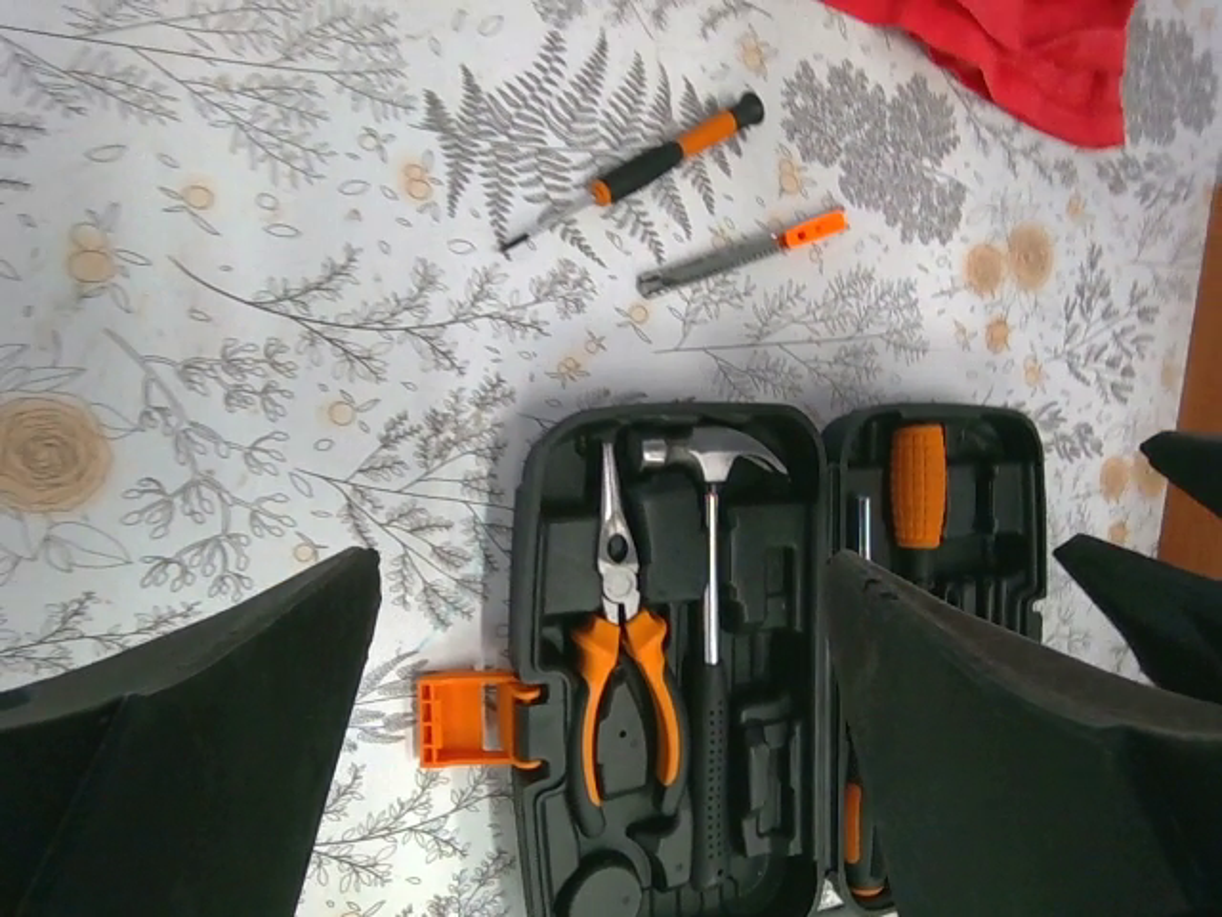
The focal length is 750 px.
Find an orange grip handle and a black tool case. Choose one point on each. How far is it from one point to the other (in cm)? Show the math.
Orange grip handle: pixel (646, 629), depth ≈ 31.2 cm
Black tool case: pixel (783, 524), depth ≈ 33.9 cm
Gap across the image ≈ 7.6 cm
Depth gap = 33.9 - 31.2 = 2.7 cm
Distance = √(gap across the image² + depth gap²) = √(7.6² + 2.7²) = 8.1 cm
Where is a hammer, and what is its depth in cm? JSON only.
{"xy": [711, 449], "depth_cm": 32.4}
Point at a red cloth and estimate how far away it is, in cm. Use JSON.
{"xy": [1045, 58], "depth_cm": 41.9}
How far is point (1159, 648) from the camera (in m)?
0.214
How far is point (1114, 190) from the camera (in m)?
0.470
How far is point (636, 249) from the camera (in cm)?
33.2
